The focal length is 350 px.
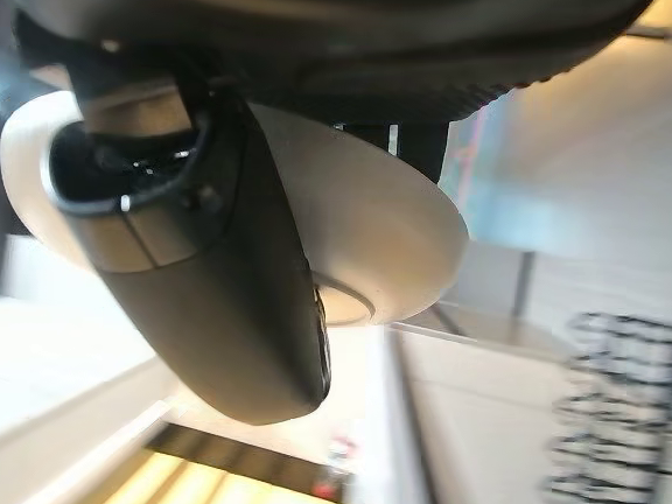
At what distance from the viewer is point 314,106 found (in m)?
0.07

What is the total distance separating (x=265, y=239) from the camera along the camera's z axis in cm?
6.0

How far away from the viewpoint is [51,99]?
84 millimetres

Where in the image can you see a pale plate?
(404, 239)

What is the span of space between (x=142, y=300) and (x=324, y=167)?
4.5 centimetres

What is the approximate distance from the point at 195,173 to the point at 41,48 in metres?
0.02

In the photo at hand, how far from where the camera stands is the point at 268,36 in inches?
1.83

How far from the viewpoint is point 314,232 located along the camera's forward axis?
3.25 inches

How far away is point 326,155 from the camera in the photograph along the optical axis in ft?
0.25

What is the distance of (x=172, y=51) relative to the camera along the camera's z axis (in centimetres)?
4.6

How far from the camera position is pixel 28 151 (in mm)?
88

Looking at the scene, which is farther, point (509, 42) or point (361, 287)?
point (361, 287)

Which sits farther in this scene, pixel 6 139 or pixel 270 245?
pixel 6 139

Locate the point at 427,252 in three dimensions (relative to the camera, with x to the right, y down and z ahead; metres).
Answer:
(0.025, 0.000, 0.095)

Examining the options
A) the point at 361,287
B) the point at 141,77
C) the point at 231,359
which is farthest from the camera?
the point at 361,287

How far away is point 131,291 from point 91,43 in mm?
37

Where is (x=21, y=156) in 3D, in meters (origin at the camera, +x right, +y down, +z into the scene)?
(-0.082, -0.025, 0.090)

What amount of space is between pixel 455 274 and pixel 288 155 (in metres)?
0.06
